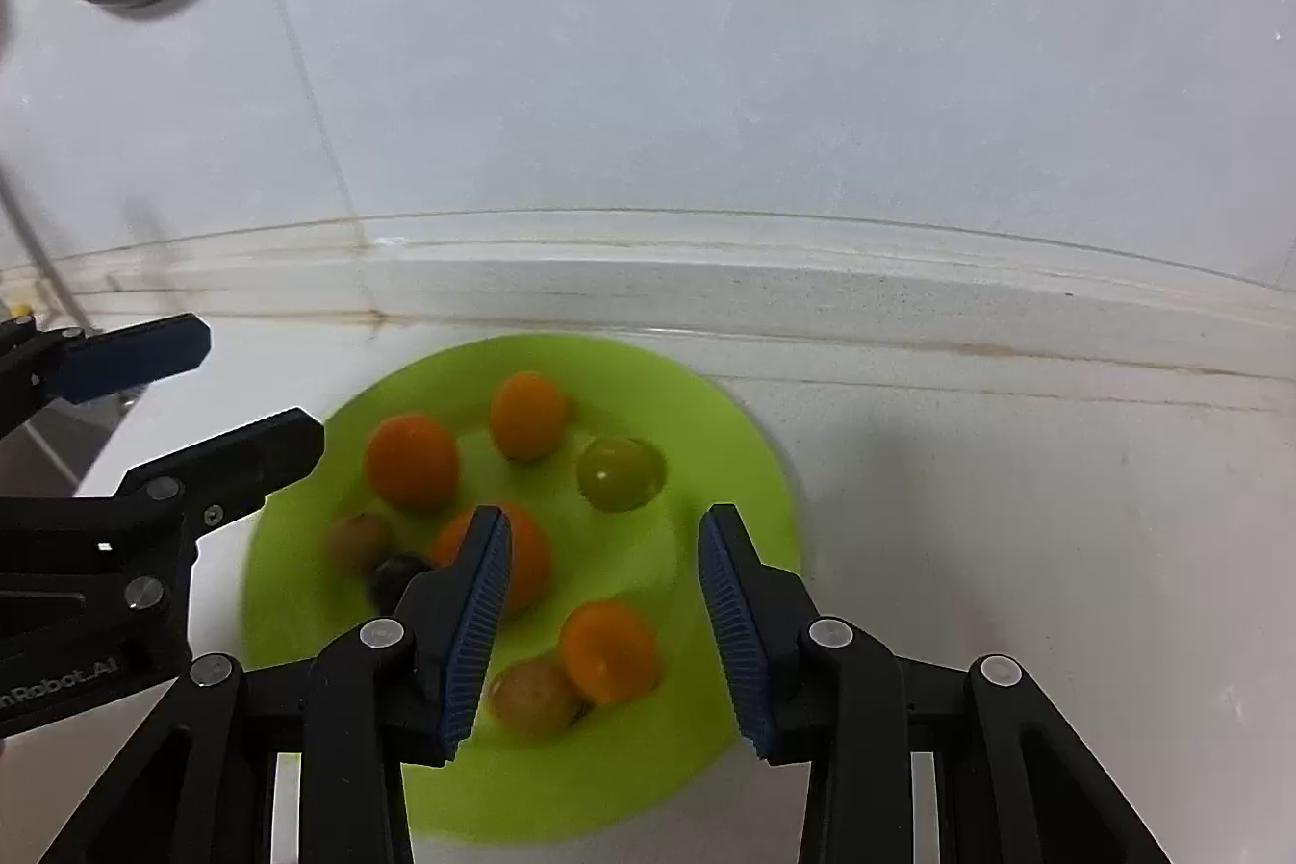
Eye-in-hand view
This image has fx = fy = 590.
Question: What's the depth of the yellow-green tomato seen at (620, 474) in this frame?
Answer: Roughly 21.4 cm

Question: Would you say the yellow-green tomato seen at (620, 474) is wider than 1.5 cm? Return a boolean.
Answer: True

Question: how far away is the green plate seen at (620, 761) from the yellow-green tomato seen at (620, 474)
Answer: Roughly 10.2 cm

